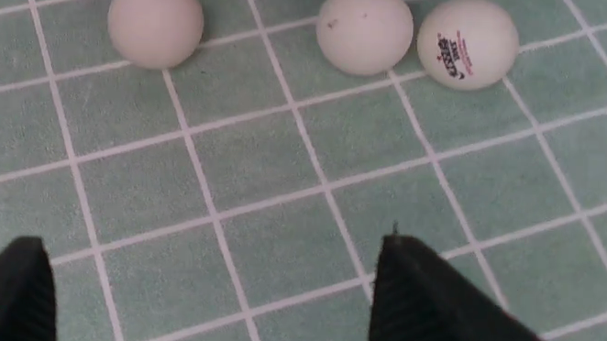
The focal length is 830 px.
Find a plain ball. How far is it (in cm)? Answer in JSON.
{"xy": [155, 10], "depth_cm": 33.2}
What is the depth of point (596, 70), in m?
0.374
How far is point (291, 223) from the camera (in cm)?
33.0
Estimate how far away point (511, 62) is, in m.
0.341
